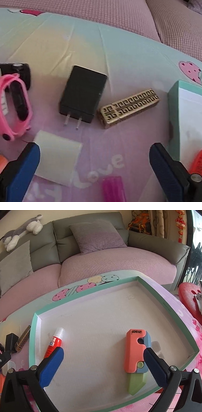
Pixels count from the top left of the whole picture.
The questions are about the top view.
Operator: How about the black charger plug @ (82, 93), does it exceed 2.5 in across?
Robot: no
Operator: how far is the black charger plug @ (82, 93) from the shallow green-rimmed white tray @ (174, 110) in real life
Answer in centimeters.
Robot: 11.5 cm
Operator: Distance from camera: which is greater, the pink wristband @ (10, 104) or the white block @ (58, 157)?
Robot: the pink wristband
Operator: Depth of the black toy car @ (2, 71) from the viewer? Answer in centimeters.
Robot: 15.4 cm
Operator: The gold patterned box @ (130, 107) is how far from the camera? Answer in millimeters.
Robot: 182 mm
